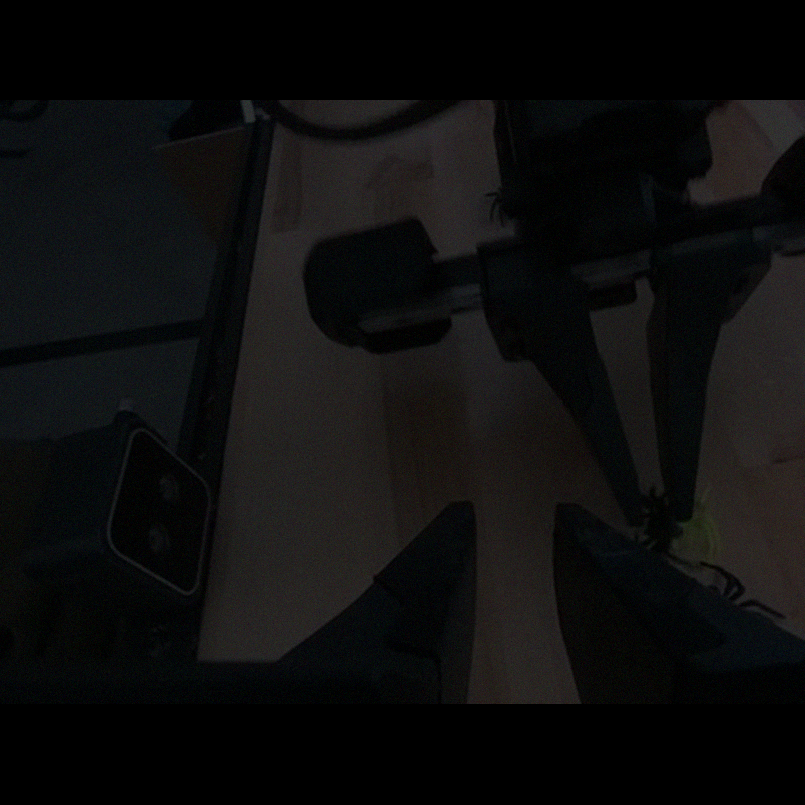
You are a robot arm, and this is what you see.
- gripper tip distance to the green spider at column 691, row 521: 4.1 inches
